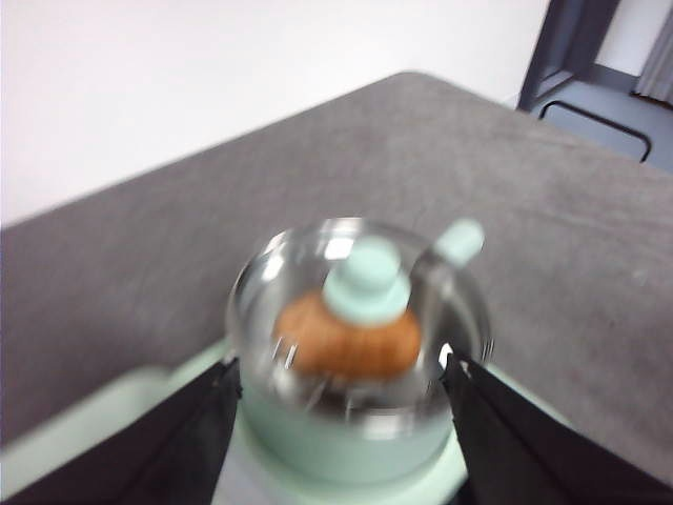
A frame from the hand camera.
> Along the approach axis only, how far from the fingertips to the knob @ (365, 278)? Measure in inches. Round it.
5 inches
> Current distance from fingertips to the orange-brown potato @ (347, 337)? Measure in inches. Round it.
6 inches
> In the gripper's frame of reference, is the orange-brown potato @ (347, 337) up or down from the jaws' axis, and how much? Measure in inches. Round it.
3 inches down
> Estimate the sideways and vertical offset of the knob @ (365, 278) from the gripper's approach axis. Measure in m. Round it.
0.01 meters right, 0.03 meters down
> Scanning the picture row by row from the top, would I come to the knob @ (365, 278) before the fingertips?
yes
